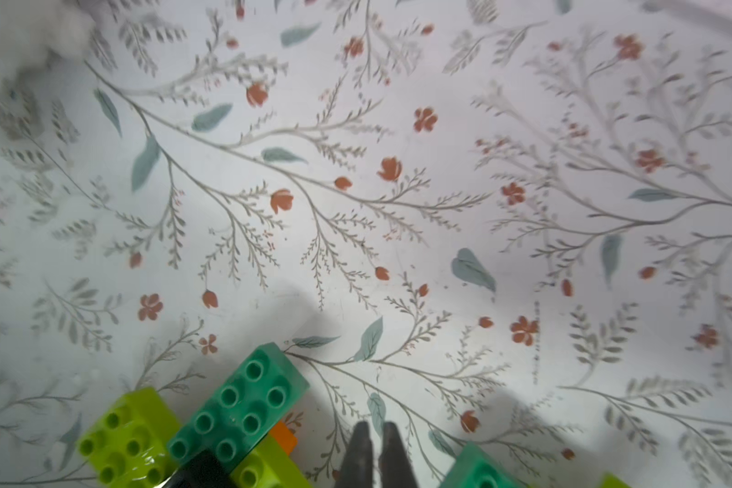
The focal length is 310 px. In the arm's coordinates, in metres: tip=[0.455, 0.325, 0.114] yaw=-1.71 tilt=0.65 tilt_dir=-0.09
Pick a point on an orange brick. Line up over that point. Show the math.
Orange brick: at (287, 437)
Where the gripper would land: (384, 387)
Error right in the picture ≈ -0.057 m
Error up in the picture ≈ -0.026 m
Picture right, in the arm's axes = (cos(yaw), sin(yaw)) = (cos(-1.71), sin(-1.71)) = (-0.139, -0.990)
Picture up, in the arm's axes = (-sin(yaw), cos(yaw)) = (0.990, -0.139)
Move = error right × picture right + error up × picture up = -0.057 × (-0.139, -0.990) + (-0.026) × (0.990, -0.139) = (-0.018, 0.060) m
Goal = tip + move = (0.455, 0.325) + (-0.018, 0.060) = (0.437, 0.385) m
Length of the move = √((-0.018)² + 0.060²) = 0.063 m
Lined up before moving (within 0.02 m)? 0.063 ≥ 0.02, so no
